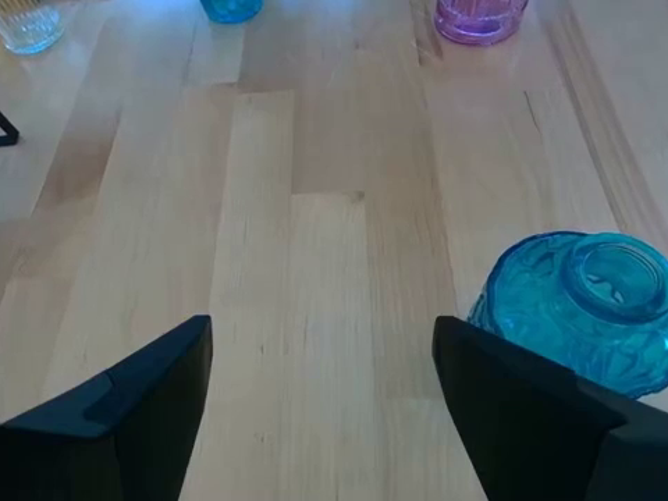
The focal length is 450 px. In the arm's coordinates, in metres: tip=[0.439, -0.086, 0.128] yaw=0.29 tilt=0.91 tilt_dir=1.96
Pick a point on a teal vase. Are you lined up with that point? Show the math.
Teal vase: pixel (589, 305)
Where the gripper would land if it went straight down: (335, 434)
Offset right in the picture ≈ 0.079 m
Offset up in the picture ≈ 0.016 m
Picture right, in the arm's axes = (cos(yaw), sin(yaw)) = (cos(0.29), sin(0.29)) = (0.958, 0.286)
Picture up, in the arm's axes = (-sin(yaw), cos(yaw)) = (-0.286, 0.958)
Move = offset right × picture right + offset up × picture up = 0.079 × (0.958, 0.286) + 0.016 × (-0.286, 0.958) = (0.071, 0.038) m
Target = tip + move = (0.439, -0.086) + (0.071, 0.038) = (0.510, -0.048) m
Distance to move = √(0.071² + 0.038²) = 0.081 m
Lined up (within 0.02 m)? 0.081 ≥ 0.02, so no
